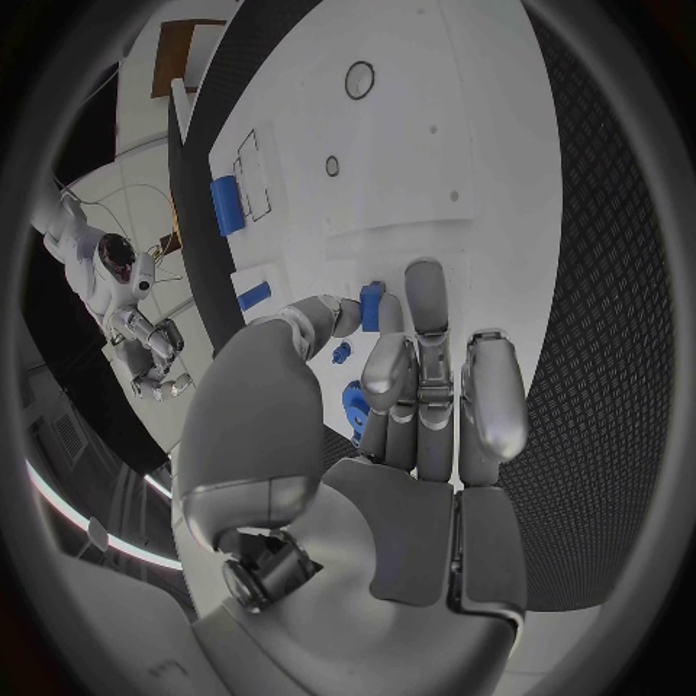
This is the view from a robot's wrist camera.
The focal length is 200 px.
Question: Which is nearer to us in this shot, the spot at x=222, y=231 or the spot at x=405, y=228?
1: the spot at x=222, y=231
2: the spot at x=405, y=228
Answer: 2: the spot at x=405, y=228

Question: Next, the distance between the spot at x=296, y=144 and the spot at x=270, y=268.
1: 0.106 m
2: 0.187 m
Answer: 1: 0.106 m

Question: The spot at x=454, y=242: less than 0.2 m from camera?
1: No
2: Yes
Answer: 2: Yes

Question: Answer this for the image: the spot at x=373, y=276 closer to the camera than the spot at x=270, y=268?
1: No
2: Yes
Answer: 2: Yes

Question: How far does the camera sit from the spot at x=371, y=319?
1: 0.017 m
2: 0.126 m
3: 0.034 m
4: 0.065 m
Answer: 2: 0.126 m

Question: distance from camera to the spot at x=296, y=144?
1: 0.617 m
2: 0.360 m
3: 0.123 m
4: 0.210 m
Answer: 3: 0.123 m

